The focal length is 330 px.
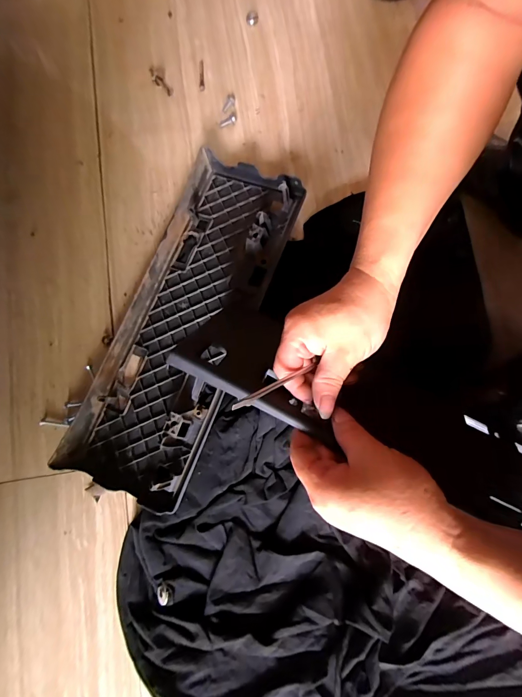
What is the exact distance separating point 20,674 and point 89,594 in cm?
10.7

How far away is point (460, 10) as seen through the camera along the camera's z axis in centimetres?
23.4

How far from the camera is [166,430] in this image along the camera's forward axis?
396mm

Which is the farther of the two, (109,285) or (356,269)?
(109,285)

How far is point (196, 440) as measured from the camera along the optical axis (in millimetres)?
420

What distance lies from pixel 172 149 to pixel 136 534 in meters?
0.557

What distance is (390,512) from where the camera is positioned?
0.693ft

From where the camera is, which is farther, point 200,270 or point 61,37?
point 61,37

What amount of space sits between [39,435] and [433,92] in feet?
1.839

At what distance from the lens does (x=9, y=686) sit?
395 millimetres

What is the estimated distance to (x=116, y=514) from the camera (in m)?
0.432

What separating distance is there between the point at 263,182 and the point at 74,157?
303 mm

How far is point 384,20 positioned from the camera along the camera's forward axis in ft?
1.923

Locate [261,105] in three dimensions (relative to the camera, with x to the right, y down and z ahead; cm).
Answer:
(0.1, -39.4, 54.4)

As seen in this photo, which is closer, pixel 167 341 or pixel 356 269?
pixel 356 269

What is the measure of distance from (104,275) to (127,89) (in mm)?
324

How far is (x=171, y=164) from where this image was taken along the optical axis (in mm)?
525

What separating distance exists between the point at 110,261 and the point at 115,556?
1.309 feet

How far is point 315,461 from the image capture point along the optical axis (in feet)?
0.841

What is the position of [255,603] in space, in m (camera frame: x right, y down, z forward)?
(-0.007, 0.307, 0.403)

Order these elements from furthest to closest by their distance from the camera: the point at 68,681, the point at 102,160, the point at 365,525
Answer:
the point at 102,160, the point at 68,681, the point at 365,525

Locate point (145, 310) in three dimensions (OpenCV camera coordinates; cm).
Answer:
(-16.1, -5.3, 46.5)

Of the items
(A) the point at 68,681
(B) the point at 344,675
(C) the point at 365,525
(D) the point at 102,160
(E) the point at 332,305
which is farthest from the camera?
(D) the point at 102,160
